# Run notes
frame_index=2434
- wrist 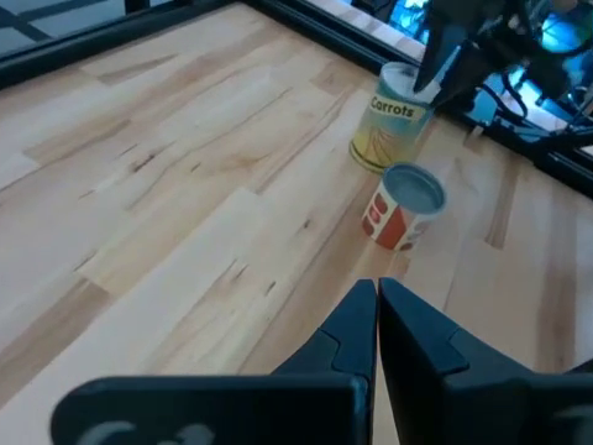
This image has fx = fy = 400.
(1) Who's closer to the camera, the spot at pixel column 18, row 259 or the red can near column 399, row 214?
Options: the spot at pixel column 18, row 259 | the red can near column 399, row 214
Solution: the spot at pixel column 18, row 259
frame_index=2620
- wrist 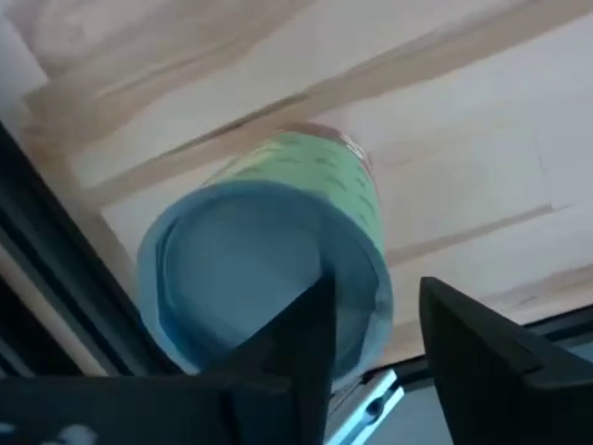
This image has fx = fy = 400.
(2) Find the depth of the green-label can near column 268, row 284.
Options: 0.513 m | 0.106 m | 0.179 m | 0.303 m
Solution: 0.106 m
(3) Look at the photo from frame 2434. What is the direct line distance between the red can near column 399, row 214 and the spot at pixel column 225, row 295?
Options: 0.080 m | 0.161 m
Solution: 0.161 m
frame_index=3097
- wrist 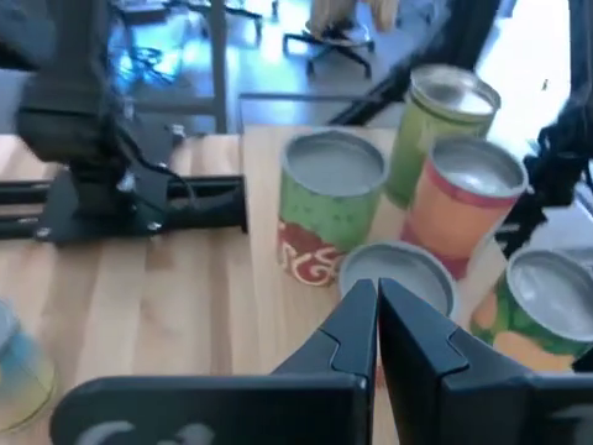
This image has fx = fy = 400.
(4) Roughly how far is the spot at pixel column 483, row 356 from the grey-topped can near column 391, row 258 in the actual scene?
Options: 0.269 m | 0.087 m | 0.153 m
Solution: 0.153 m
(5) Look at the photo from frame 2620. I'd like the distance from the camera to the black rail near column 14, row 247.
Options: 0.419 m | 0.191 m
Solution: 0.191 m
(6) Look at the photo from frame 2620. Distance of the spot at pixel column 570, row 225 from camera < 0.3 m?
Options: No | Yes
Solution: Yes
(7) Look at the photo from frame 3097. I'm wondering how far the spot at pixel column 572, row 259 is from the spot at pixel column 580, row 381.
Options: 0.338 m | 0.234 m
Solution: 0.234 m
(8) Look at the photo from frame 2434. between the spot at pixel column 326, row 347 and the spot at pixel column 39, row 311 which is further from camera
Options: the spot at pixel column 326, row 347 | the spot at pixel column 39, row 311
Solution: the spot at pixel column 39, row 311
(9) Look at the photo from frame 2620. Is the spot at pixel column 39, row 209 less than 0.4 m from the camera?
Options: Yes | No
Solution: Yes
